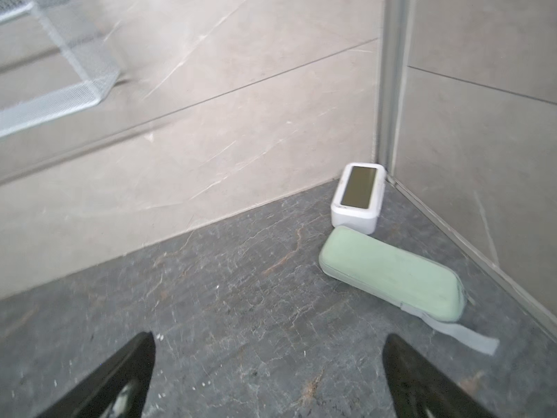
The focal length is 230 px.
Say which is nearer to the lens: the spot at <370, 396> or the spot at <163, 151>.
That's the spot at <370, 396>.
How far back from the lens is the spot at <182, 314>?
Estimated at 37.0 cm.
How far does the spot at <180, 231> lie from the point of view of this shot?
The camera is 51.3 cm from the spot at <180, 231>.
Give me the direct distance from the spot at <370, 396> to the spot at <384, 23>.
Close to 50.3 cm.
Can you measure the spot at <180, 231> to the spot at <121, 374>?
Roughly 47.2 cm in a straight line.
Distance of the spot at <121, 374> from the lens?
I'd say 7.3 cm.
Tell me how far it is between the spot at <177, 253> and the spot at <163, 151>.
Roughly 18.9 cm.
